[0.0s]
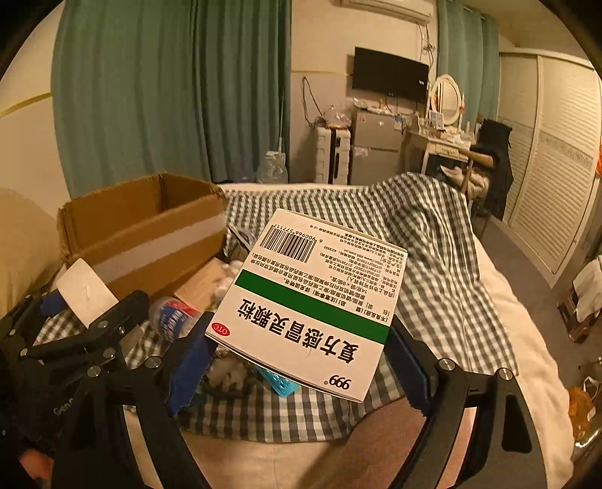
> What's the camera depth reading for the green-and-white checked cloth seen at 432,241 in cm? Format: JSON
{"result_cm": 37.3}
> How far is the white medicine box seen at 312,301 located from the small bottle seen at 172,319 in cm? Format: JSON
{"result_cm": 23.8}
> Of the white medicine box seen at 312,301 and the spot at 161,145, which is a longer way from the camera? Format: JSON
{"result": "spot at 161,145"}
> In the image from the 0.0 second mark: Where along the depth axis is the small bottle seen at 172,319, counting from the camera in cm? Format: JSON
{"result_cm": 25.4}
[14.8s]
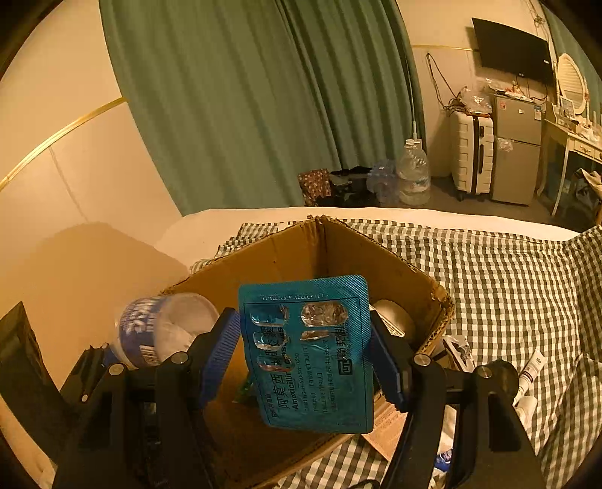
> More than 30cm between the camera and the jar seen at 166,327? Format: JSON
{"result": false}
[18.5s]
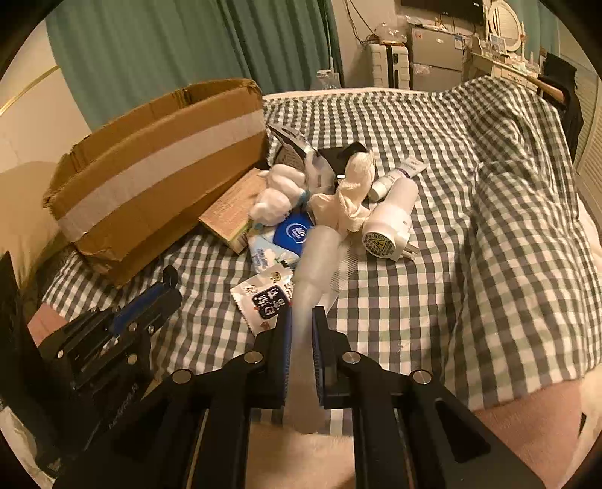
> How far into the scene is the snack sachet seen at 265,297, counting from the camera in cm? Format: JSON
{"result_cm": 21.7}
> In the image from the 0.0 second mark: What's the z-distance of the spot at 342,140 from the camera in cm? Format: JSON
{"result_cm": 161.3}
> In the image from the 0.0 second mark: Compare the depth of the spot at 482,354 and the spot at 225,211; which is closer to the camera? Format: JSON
{"result": "spot at 482,354"}
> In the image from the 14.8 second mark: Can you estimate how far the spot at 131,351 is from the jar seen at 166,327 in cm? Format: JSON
{"result_cm": 4.3}
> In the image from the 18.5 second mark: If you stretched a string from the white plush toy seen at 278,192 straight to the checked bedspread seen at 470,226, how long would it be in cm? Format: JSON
{"result_cm": 21.1}
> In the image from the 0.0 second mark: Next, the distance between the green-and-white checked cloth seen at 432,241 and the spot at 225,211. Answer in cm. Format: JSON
{"result_cm": 37.2}
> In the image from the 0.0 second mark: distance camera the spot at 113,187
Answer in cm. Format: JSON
{"result_cm": 33.7}
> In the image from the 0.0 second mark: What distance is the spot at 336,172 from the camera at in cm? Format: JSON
{"result_cm": 177.4}
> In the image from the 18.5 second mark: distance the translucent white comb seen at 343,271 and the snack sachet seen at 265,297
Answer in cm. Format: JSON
{"result_cm": 7.8}
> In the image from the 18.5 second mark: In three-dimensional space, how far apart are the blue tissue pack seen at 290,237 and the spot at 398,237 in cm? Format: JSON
{"result_cm": 10.4}
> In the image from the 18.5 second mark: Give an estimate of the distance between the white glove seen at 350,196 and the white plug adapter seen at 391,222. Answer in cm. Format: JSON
{"result_cm": 4.4}
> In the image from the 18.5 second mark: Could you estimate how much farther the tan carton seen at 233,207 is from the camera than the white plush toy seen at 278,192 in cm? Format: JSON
{"result_cm": 4.6}
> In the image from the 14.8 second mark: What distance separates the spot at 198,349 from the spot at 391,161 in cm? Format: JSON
{"result_cm": 192.1}
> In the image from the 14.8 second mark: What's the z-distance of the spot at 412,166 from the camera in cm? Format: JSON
{"result_cm": 129.0}
